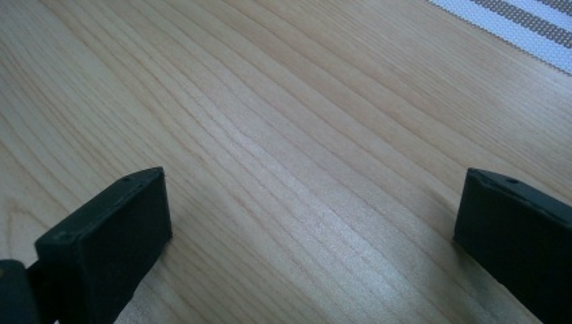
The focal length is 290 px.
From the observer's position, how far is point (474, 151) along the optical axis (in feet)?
0.363

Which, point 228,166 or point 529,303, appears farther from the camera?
point 228,166

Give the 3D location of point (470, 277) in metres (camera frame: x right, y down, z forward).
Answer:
(0.058, 0.037, 0.092)

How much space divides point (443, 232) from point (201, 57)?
12.0cm

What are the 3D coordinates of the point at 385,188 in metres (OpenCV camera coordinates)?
(0.036, 0.010, 0.105)

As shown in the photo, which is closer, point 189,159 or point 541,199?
point 541,199

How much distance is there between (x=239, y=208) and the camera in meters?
0.102

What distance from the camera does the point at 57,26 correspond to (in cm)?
14.1

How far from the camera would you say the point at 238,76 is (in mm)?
127

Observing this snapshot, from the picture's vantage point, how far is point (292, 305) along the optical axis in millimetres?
89

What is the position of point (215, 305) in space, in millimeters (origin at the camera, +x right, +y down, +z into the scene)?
(-21, 44, 89)

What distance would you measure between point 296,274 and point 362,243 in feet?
0.079

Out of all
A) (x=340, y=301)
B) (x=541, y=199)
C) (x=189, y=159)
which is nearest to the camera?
(x=541, y=199)

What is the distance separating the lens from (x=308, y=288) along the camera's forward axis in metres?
0.091

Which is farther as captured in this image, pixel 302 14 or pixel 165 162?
pixel 302 14

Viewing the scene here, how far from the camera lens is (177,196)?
0.340 ft

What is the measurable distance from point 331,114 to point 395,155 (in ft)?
0.098

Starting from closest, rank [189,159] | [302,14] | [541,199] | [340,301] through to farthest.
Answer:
[541,199] → [340,301] → [189,159] → [302,14]

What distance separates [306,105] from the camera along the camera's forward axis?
0.120 m

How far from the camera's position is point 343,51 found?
0.133 m

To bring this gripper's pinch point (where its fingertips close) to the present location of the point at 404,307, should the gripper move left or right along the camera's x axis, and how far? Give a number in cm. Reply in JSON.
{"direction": "right", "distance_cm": 2.7}

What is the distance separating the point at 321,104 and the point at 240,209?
0.176ft

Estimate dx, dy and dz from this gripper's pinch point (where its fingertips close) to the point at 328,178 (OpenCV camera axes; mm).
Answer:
(7, 0, -6)

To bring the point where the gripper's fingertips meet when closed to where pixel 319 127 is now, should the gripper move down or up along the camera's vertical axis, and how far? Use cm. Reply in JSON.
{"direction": "up", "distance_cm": 2.0}

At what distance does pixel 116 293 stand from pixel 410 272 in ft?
0.269

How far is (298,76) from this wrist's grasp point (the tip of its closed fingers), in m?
0.046

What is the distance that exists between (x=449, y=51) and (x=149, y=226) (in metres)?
0.141
